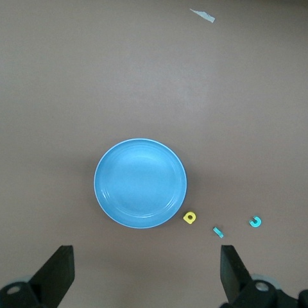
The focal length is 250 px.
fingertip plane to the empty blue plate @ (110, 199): 38 centimeters.
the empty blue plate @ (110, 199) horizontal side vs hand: Left.
